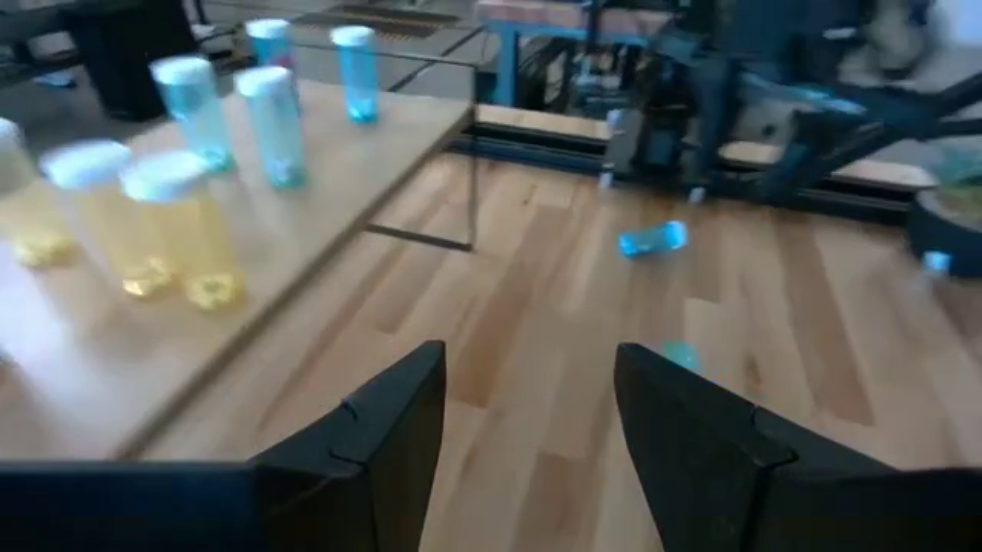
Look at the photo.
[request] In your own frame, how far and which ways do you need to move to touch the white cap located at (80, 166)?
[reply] 16.3 cm to the left; 3.3 cm up; 8.8 cm forward.
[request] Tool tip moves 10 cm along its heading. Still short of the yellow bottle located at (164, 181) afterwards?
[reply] Nope.
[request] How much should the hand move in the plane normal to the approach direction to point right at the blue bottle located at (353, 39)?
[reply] 10.6 cm to the left; 9.5 cm up.
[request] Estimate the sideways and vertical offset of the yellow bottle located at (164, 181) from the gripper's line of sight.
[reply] 12.6 cm to the left; 2.9 cm up.
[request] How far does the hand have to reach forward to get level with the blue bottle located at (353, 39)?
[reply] About 27.3 cm.
